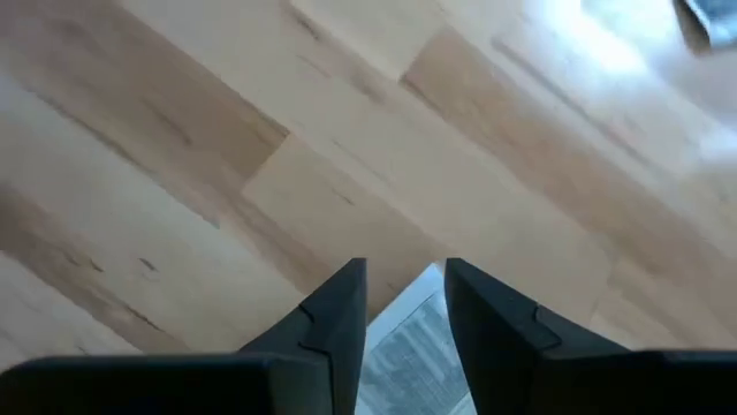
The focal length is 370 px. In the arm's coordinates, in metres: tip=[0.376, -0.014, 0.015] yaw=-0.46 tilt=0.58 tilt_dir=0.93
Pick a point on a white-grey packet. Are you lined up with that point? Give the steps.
White-grey packet: pixel (404, 334)
Going straight down, the gripper lands at: (395, 274)
Error right in the picture ≈ 0.003 m
Error up in the picture ≈ -0.021 m
Picture right, in the arm's axes = (cos(yaw), sin(yaw)) = (cos(-0.46), sin(-0.46)) = (0.896, -0.444)
Picture up, in the arm's axes = (-sin(yaw), cos(yaw)) = (0.444, 0.896)
Move = error right × picture right + error up × picture up = 0.003 × (0.896, -0.444) + (-0.021) × (0.444, 0.896) = (-0.007, -0.020) m
Target = tip + move = (0.376, -0.014) + (-0.007, -0.020) = (0.369, -0.034) m
Length of the move = √((-0.007)² + (-0.020)²) = 0.021 m
Lined up (within 0.02 m)? 0.021 ≥ 0.02, so no
